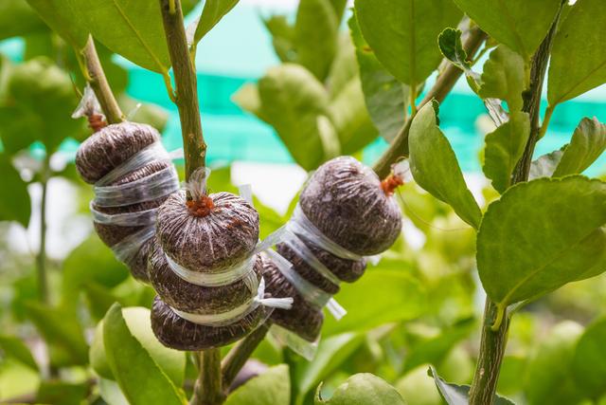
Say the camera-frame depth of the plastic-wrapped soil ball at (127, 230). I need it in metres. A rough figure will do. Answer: about 0.62 meters
